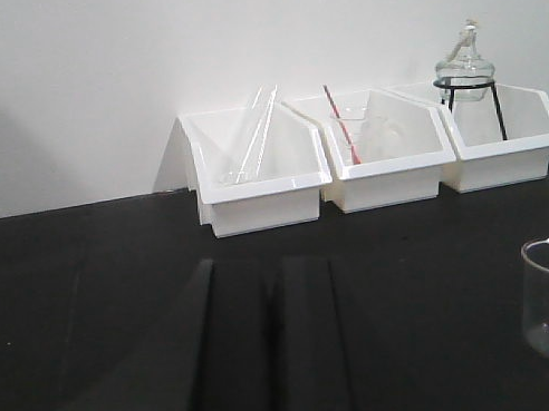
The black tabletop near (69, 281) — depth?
58.4 centimetres
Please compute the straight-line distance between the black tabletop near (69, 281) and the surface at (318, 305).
53.8 centimetres
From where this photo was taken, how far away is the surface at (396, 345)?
44.1 centimetres
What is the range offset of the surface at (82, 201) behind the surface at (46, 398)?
38.0 centimetres
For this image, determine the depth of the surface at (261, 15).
77.4 centimetres
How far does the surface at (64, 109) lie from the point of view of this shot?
75.0 centimetres
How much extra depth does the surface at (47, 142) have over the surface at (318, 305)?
66.1 centimetres
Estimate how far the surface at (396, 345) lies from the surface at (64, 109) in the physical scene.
54.9 centimetres
